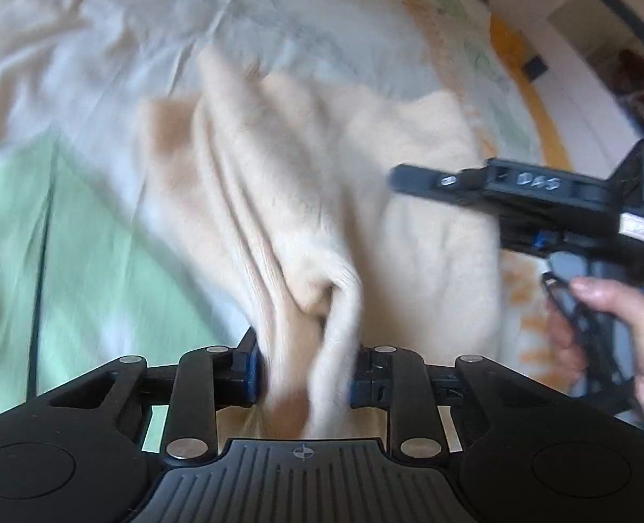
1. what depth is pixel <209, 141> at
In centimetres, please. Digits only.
16.1
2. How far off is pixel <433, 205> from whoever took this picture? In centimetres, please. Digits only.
18.9
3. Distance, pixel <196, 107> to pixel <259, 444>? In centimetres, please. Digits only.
15.8
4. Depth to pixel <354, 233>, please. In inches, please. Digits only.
6.6
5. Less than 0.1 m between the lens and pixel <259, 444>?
Yes
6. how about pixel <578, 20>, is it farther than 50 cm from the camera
Yes
